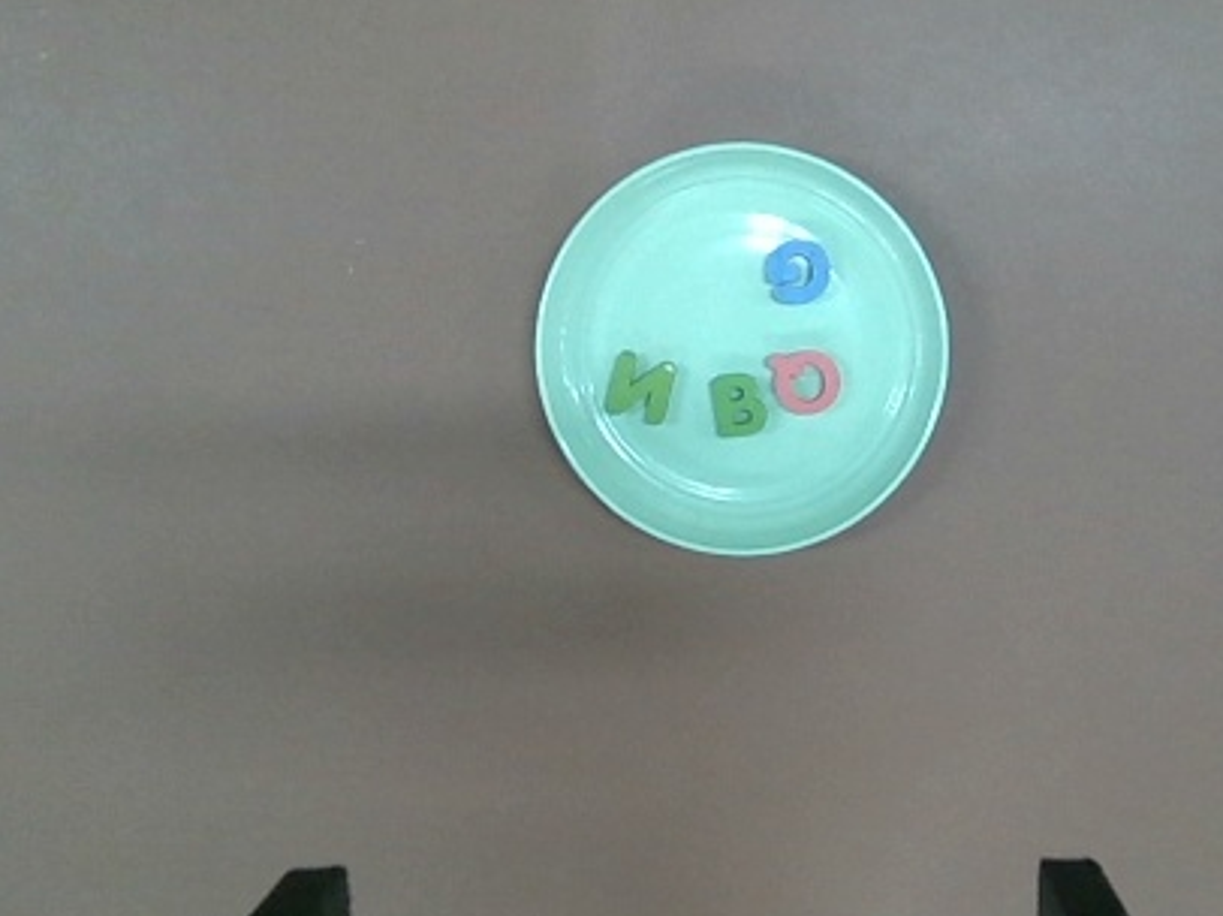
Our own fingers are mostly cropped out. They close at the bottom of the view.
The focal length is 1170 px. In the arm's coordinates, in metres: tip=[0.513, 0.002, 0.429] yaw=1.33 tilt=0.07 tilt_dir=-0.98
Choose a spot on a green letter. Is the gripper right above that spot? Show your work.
Green letter: at (628, 387)
Spot straight below the gripper: (782, 435)
Gap right in the image ~ -0.077 m
Gap up in the image ~ 0.025 m
Image right, in the arm's axes = (cos(yaw), sin(yaw)) = (cos(1.33), sin(1.33)) = (0.238, 0.971)
Image up, in the arm's axes = (-sin(yaw), cos(yaw)) = (-0.971, 0.238)
Move = gap right * image right + gap up * image up = -0.077 * (0.238, 0.971) + 0.025 * (-0.971, 0.238) = (-0.043, -0.069) m
Target = tip + move = (0.513, 0.002) + (-0.043, -0.069) = (0.470, -0.067) m
Distance to move = sqrt((-0.043)**2 + (-0.069)**2) = 0.081 m
Lined up (within 0.02 m)? 0.081 >= 0.02, so no
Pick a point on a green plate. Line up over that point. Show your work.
Green plate: at (742, 317)
Spot straight below the gripper: (782, 435)
Gap right in the image ~ -0.020 m
Gap up in the image ~ 0.059 m
Image right, in the arm's axes = (cos(yaw), sin(yaw)) = (cos(1.33), sin(1.33)) = (0.238, 0.971)
Image up, in the arm's axes = (-sin(yaw), cos(yaw)) = (-0.971, 0.238)
Move = gap right * image right + gap up * image up = -0.020 * (0.238, 0.971) + 0.059 * (-0.971, 0.238) = (-0.062, -0.005) m
Target = tip + move = (0.513, 0.002) + (-0.062, -0.005) = (0.451, -0.003) m
Distance to move = sqrt((-0.062)**2 + (-0.005)**2) = 0.062 m
Lined up before the move (within 0.02 m)? 0.062 >= 0.02, so no
